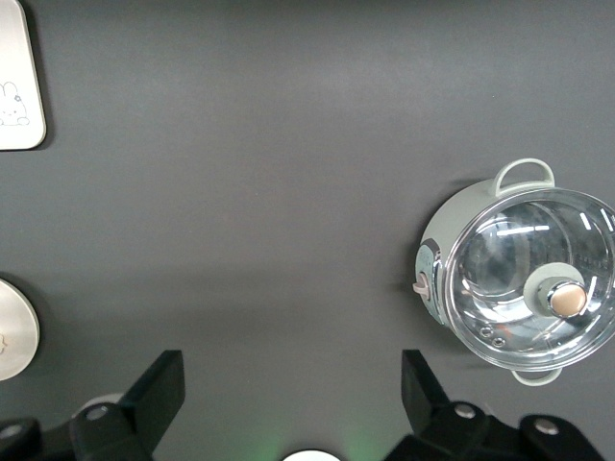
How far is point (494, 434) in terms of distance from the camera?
99 mm

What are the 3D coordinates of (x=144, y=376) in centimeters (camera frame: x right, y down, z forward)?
(-5.8, 5.1, 13.0)

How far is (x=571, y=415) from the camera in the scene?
64.7 centimetres

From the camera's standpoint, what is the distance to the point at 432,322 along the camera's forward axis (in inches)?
24.30

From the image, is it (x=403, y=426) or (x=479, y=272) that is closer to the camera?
(x=479, y=272)

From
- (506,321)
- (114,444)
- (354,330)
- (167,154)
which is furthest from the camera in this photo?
(354,330)

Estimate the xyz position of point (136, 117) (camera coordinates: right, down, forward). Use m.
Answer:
(-0.262, -0.174, 0.560)

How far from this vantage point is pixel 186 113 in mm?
557

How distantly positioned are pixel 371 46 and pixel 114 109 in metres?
0.394

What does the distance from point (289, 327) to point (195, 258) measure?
0.634ft

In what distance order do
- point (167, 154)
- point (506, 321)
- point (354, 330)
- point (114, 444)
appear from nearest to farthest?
point (114, 444) < point (506, 321) < point (167, 154) < point (354, 330)

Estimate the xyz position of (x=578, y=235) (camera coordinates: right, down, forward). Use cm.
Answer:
(35.3, 0.5, 48.5)

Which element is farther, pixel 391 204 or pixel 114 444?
pixel 391 204

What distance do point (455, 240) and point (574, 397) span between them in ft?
1.418

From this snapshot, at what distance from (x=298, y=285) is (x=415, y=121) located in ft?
1.028

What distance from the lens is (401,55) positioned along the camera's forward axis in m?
0.535

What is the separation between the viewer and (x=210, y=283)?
611 millimetres

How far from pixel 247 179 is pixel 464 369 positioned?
0.484m

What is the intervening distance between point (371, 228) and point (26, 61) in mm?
571

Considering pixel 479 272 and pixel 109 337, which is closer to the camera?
pixel 479 272

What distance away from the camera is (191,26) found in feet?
1.750

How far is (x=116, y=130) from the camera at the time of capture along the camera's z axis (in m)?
0.564

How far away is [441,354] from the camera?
0.629m
